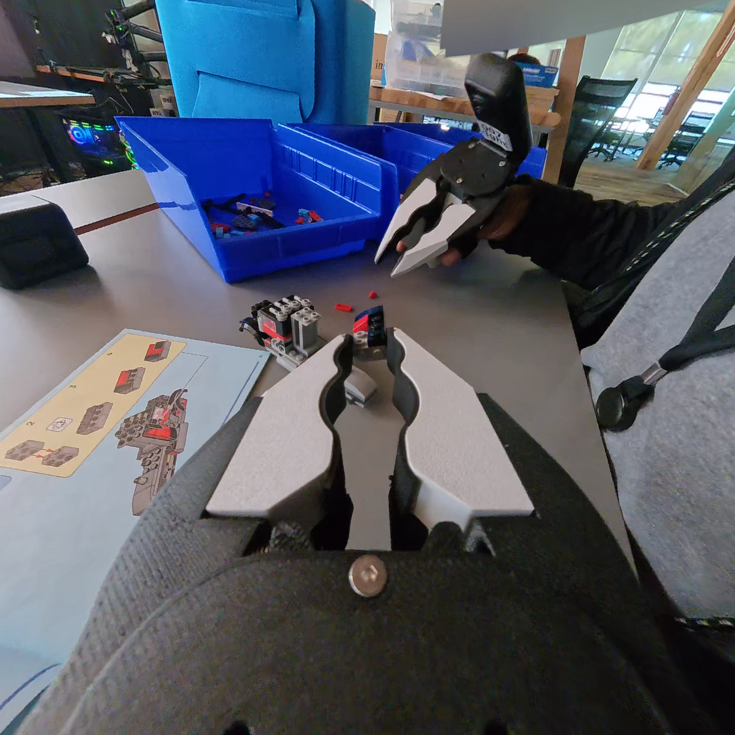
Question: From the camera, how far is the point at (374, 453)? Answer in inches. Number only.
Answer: 8.0

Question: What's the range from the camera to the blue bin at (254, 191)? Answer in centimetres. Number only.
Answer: 53.5

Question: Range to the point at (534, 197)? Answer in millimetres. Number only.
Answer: 347

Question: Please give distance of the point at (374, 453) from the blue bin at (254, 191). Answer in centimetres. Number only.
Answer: 53.0

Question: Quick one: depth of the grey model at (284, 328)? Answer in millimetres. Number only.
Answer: 224

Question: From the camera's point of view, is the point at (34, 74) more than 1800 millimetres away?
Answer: yes

